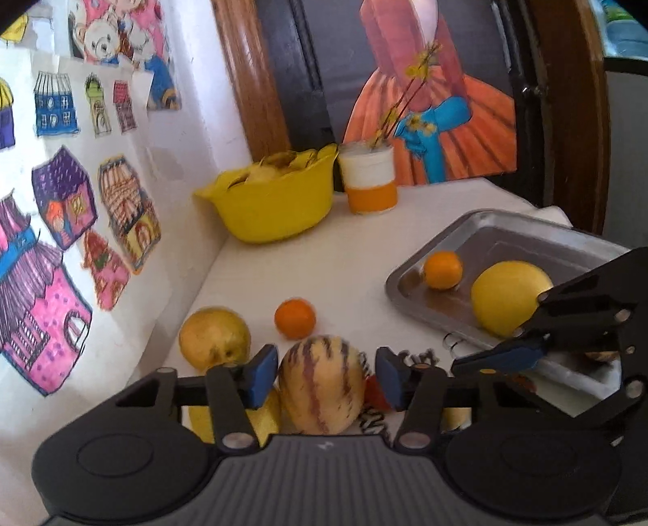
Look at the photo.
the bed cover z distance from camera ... No bed cover in this image
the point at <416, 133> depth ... 73.9 cm
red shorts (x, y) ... Not in view
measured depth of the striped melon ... 13.2 cm
